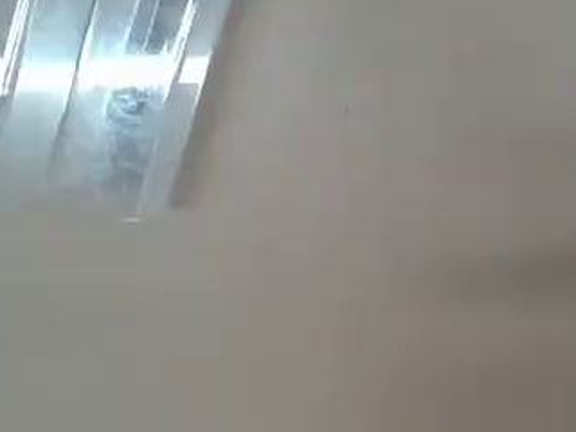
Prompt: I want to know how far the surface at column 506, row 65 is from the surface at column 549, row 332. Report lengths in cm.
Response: The surface at column 506, row 65 and the surface at column 549, row 332 sit about 21.9 cm from each other.

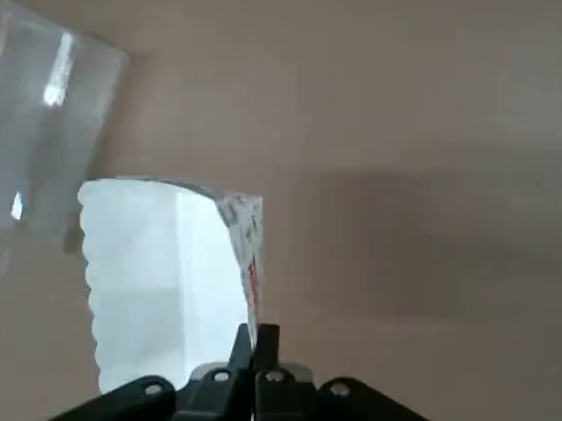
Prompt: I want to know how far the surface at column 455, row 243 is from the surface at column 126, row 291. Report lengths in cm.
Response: The surface at column 455, row 243 and the surface at column 126, row 291 sit about 29.9 cm from each other.

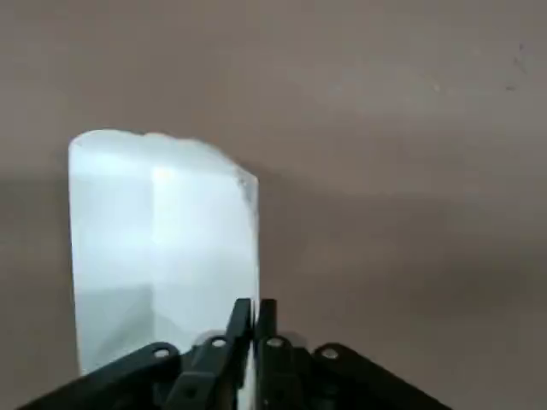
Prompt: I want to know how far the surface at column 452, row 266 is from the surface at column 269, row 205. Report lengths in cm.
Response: The surface at column 452, row 266 and the surface at column 269, row 205 sit about 15.3 cm from each other.

